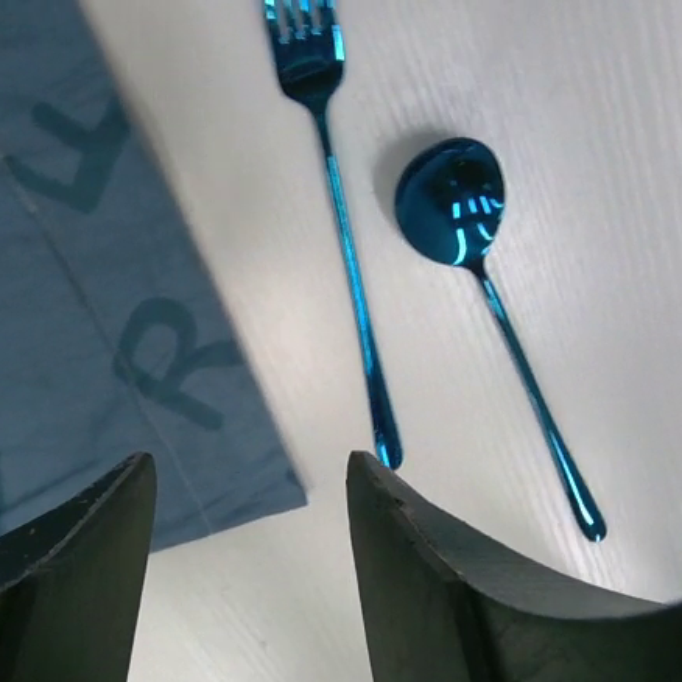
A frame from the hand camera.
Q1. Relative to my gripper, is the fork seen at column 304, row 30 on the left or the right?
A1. right

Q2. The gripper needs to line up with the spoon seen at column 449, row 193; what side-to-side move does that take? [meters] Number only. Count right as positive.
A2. +0.068

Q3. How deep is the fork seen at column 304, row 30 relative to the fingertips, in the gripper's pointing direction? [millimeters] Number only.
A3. 141

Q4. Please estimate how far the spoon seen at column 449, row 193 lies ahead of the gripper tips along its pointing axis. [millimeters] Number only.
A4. 103

